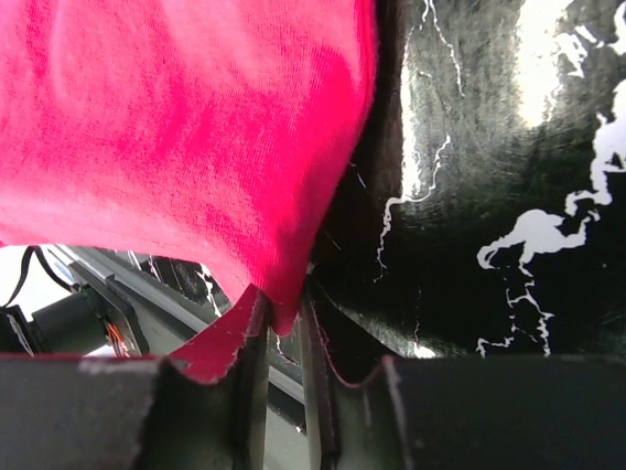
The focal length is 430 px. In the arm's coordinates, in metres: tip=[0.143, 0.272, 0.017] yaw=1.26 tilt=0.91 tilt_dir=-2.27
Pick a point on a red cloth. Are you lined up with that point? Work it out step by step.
Red cloth: at (169, 107)
Going straight down, the gripper lands at: (300, 276)
Gap right in the image ≈ -0.029 m
Gap up in the image ≈ 0.059 m
Image right, in the arm's axes = (cos(yaw), sin(yaw)) = (cos(1.26), sin(1.26)) = (0.306, 0.952)
Image up, in the arm's axes = (-sin(yaw), cos(yaw)) = (-0.952, 0.306)
Move = gap right × image right + gap up × image up = -0.029 × (0.306, 0.952) + 0.059 × (-0.952, 0.306) = (-0.065, -0.010) m
Target = tip + move = (0.143, 0.272) + (-0.065, -0.010) = (0.078, 0.262) m
Distance to move = √((-0.065)² + (-0.010)²) = 0.066 m
Lined up (within 0.02 m)? 0.066 ≥ 0.02, so no
